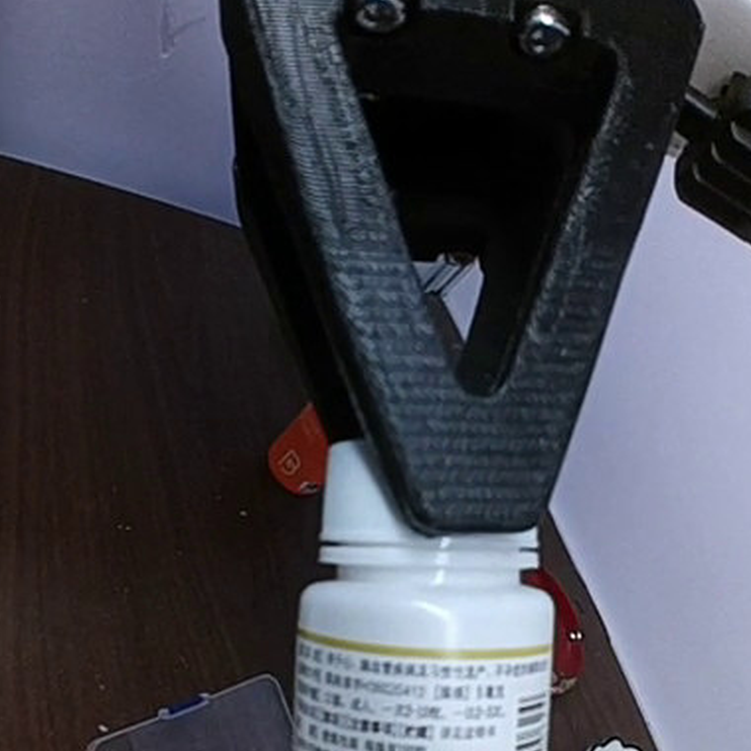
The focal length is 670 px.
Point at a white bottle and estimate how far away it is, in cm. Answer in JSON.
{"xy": [427, 639], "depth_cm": 6.8}
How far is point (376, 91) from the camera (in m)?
0.083
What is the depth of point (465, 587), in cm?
7.1
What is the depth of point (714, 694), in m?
0.632
